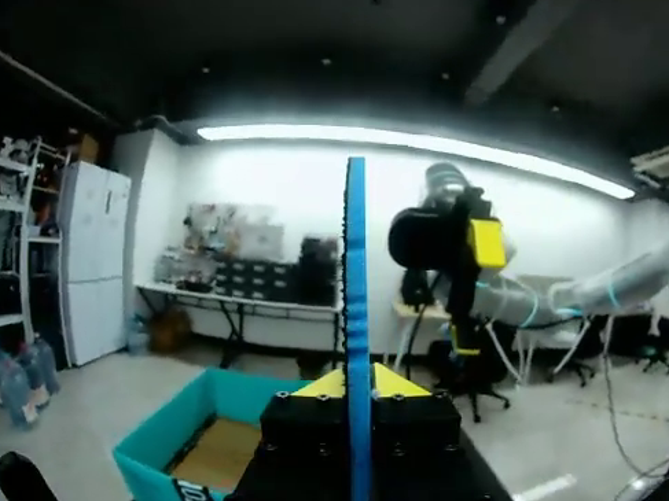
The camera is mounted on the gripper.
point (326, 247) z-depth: 2.73 m
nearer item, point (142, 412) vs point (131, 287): point (142, 412)
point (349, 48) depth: 2.42 m
